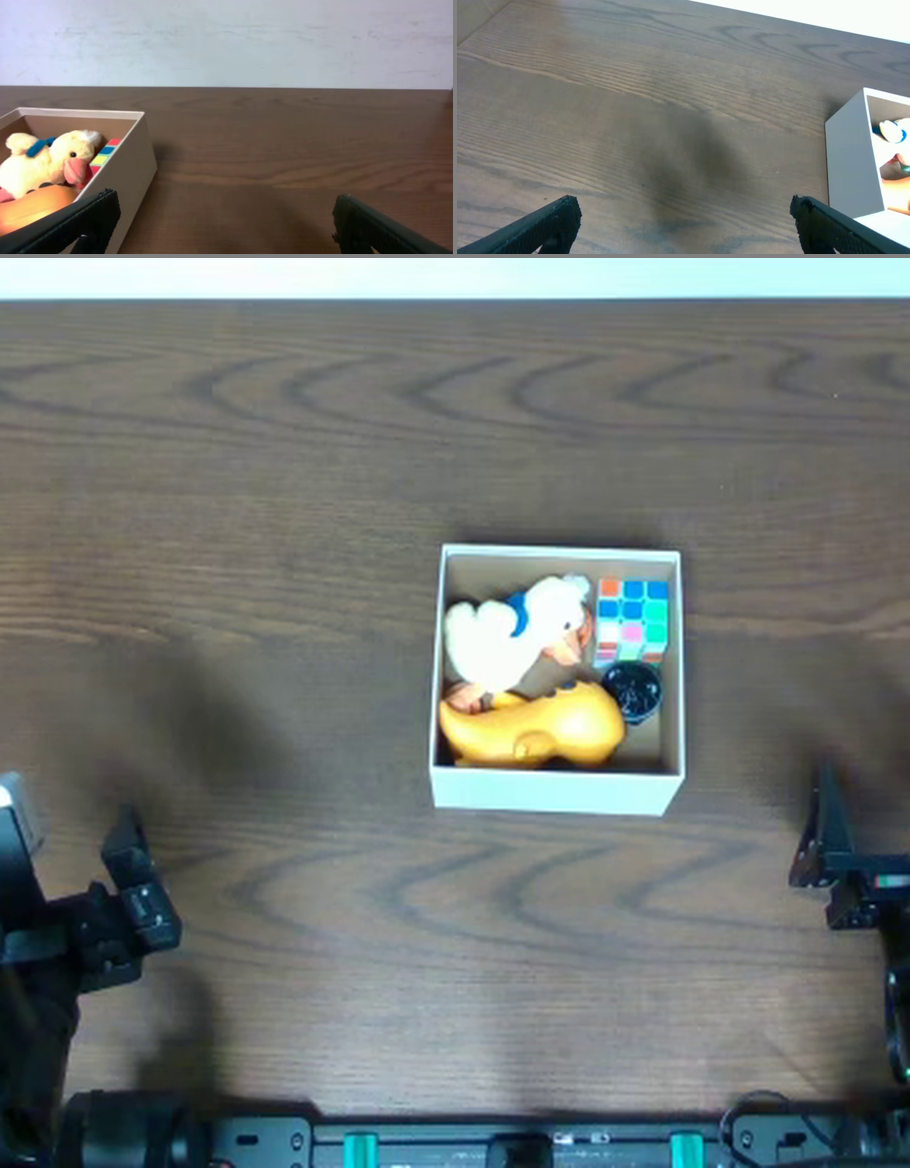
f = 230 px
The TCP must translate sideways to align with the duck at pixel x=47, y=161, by 21.3 cm left.
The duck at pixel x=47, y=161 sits 27.2 cm from the camera.
